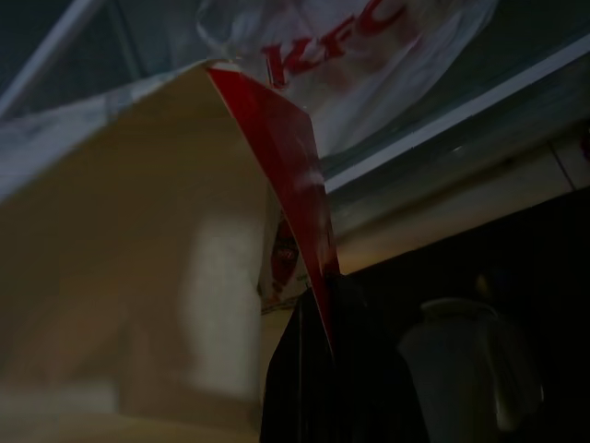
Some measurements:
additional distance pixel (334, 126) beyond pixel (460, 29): 0.063 m.
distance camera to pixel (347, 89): 0.283 m.
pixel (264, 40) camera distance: 0.250 m.
